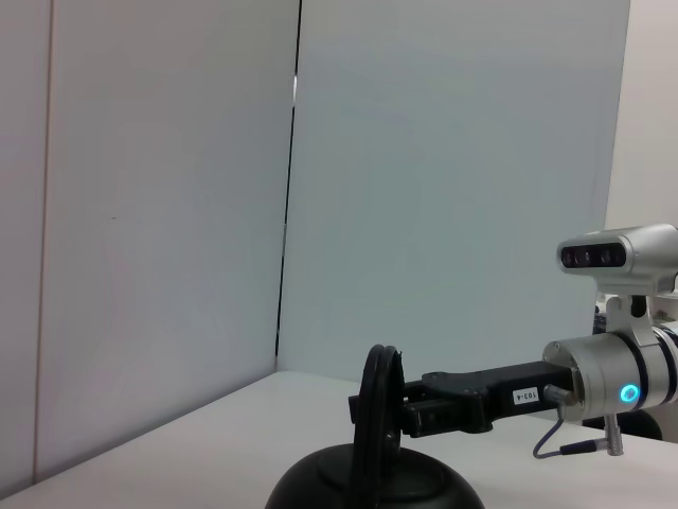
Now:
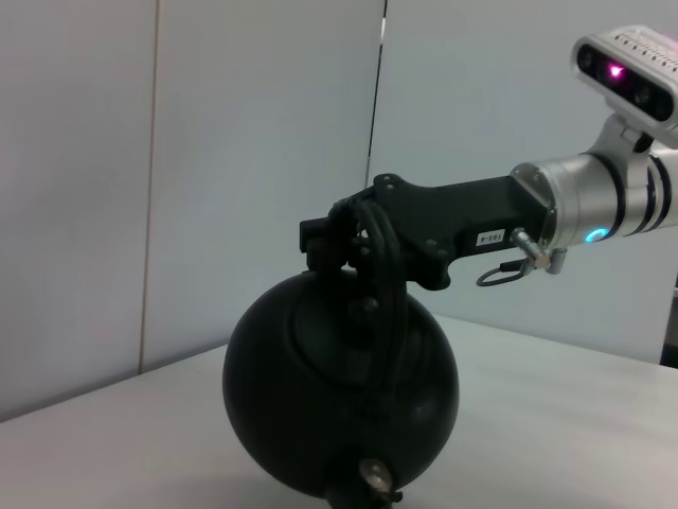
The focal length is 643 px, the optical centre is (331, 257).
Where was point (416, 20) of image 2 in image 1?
[326, 89]
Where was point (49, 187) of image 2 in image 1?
out of view
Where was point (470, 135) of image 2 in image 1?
[385, 200]
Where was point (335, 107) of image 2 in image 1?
[247, 176]
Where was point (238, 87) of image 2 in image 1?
[142, 161]
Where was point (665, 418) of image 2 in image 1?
[595, 485]
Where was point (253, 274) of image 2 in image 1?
[164, 356]
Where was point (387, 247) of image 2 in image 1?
moved
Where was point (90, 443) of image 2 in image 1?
out of view
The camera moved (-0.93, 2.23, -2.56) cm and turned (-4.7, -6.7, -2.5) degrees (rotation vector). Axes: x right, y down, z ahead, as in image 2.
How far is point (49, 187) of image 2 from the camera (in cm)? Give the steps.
Same point in image 1: out of view, so can't triangulate
Depth by eye ≈ 47.8 cm
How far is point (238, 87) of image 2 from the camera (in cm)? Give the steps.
Same point in image 1: (142, 161)
Lens distortion: small
Corrected for the turn = (142, 161) rotated by (4.7, 6.7, 2.5) degrees = (224, 103)
Shift in y = 103 - 87 = 16 px
Pixels from centre = 103 - 257 = -154 px
Depth = (focal length · move down - pixels from centre · move ahead) / shift = (643 · 2.23 - (-154) · (-2.56)) / 16 = (1433.89 - 394.24) / 16 = 1039.65 / 16 = 65.0 cm
